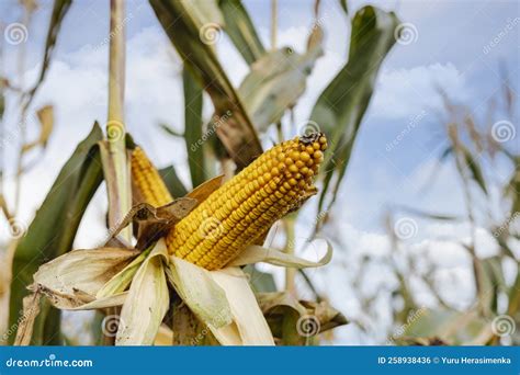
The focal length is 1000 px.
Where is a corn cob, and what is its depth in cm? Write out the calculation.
Location: (237, 201)
Edge pixels: (167, 236), (320, 161)
Size in pixels = √((320 − 167)² + (236 − 161)²) = 170 px
Physical size ≈ 14.4 cm
Depth = focal length × physical size / size in pixels = 1000 × 14.4 / 170 = 84.7 cm
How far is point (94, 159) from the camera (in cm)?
103.1
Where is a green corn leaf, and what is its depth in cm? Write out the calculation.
Location: (55, 231)
Edge pixels: (11, 341), (94, 124)
Size in pixels = √((94 − 11)² + (341 − 124)²) = 232 px
Physical size ≈ 24.1 cm
Depth = focal length × physical size / size in pixels = 1000 × 24.1 / 232 = 103.9 cm
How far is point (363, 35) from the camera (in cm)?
118.7
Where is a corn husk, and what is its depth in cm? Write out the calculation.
Location: (79, 274)
Edge pixels: (33, 290), (136, 251)
Size in pixels = √((136 − 33)² + (290 − 251)²) = 110 px
Physical size ≈ 9.6 cm
Depth = focal length × physical size / size in pixels = 1000 × 9.6 / 110 = 87.3 cm
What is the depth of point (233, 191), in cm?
84.2
